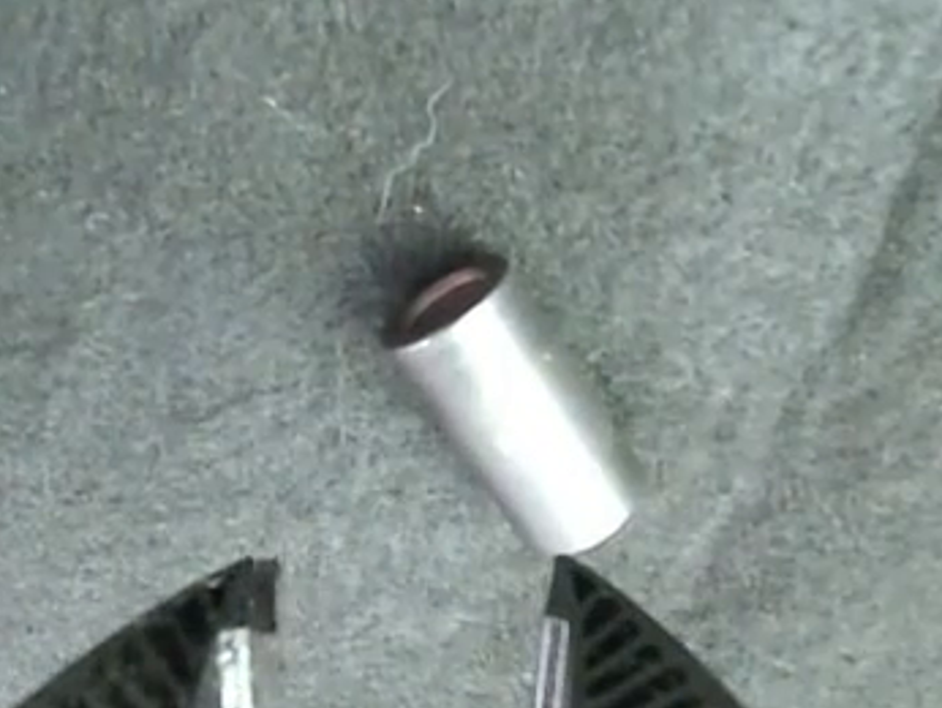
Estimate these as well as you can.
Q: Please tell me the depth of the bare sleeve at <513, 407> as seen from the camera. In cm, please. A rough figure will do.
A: 15 centimeters
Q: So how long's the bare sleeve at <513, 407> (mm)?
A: 39 millimeters
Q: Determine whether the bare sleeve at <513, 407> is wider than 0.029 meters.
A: no
